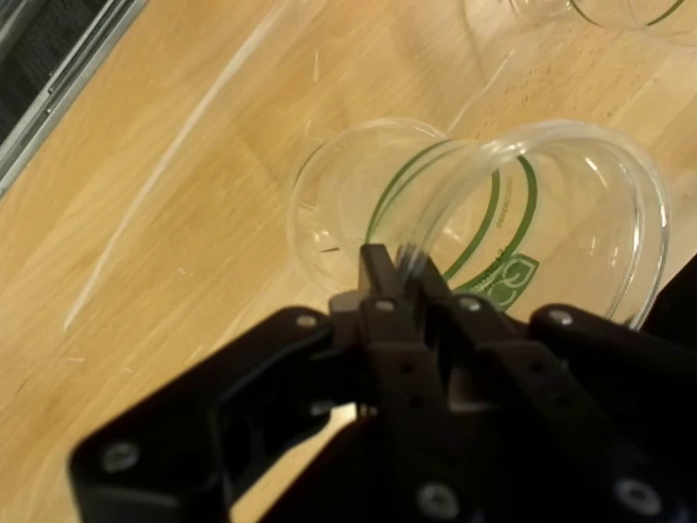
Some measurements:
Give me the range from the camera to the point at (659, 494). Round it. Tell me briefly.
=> The distance from the camera to the point at (659, 494) is 7 cm.
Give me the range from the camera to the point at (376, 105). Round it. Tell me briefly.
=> The distance from the camera to the point at (376, 105) is 35 cm.
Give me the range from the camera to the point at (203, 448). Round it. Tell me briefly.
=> The distance from the camera to the point at (203, 448) is 8 cm.
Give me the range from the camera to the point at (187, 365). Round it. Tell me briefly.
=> The distance from the camera to the point at (187, 365) is 36 cm.
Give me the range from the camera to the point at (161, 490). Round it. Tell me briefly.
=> The distance from the camera to the point at (161, 490) is 8 cm.
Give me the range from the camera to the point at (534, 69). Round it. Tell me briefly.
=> The distance from the camera to the point at (534, 69) is 37 cm.
